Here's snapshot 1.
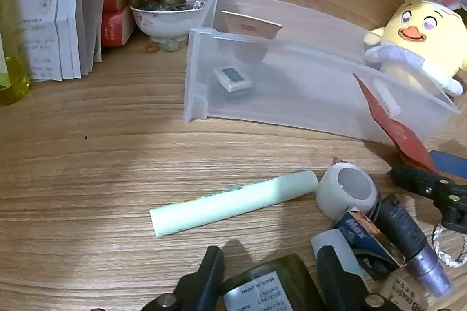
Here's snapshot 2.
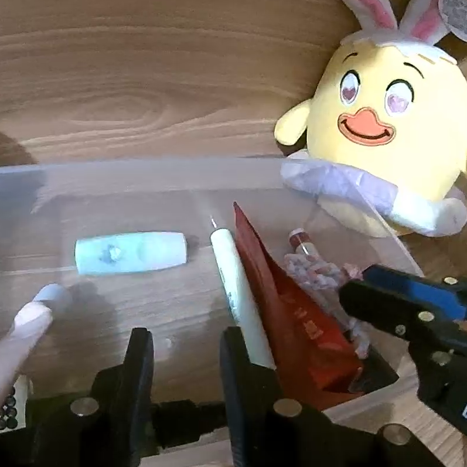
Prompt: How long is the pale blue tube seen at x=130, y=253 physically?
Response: Roughly 7.4 cm.

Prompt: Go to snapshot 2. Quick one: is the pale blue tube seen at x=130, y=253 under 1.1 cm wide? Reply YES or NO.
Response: NO

